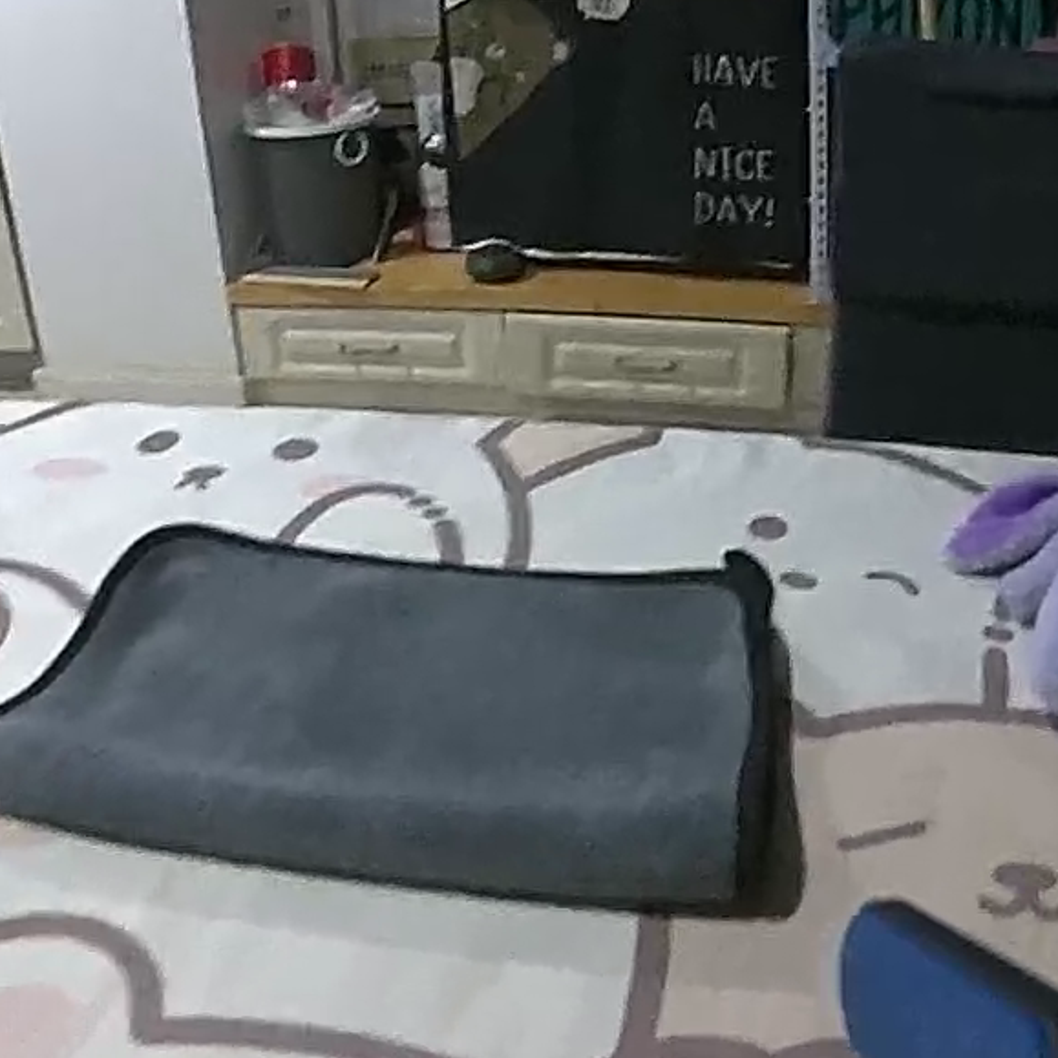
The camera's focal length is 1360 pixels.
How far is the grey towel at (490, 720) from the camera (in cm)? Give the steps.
True size ≈ 30.1 cm
Edges: (18, 696), (781, 735)
Size in the image = √((781 - 18)² + (735 - 696)²) = 764 px
Distance from the camera = focal length · true size / size in the image = 1360 · 30.1 / 764 = 53.6 cm
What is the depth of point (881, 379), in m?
1.276
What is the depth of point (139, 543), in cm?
62.0
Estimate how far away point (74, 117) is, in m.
2.280
